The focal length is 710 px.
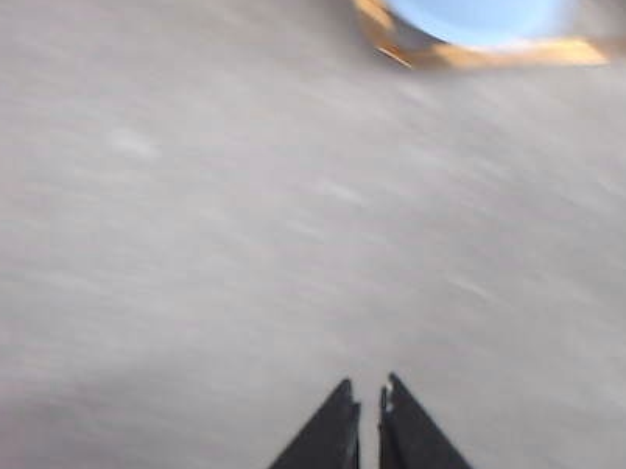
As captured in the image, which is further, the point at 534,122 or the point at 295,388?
the point at 534,122

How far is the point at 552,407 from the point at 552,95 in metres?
0.156

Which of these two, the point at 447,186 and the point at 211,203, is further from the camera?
the point at 447,186

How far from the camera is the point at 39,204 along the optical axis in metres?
0.253

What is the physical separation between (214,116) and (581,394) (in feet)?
0.587

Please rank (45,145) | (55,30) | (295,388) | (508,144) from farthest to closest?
(508,144) → (55,30) → (45,145) → (295,388)

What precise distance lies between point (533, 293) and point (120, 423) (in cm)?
16.0

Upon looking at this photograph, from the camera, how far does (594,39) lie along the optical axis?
36.0cm

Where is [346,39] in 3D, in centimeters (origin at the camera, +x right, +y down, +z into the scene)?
(1.5, -8.9, 32.3)

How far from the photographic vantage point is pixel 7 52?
0.281 m

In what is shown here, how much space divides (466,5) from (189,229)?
0.131 metres

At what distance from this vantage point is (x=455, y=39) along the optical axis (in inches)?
10.61

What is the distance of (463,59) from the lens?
1.094 ft

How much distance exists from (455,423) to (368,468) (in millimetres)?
141

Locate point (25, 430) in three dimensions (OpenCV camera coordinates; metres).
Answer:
(-0.084, 0.058, 0.216)

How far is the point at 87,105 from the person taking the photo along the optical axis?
0.277m

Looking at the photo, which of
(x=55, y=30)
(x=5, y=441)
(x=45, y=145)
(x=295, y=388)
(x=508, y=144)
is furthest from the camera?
(x=508, y=144)

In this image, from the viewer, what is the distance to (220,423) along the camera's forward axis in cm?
22.8

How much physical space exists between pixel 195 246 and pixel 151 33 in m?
0.101

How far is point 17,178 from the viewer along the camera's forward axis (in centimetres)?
25.6

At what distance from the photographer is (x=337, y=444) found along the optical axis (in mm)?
99

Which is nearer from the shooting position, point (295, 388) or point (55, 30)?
point (295, 388)

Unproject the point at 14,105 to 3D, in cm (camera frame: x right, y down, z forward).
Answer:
(-10.9, -4.7, 27.0)
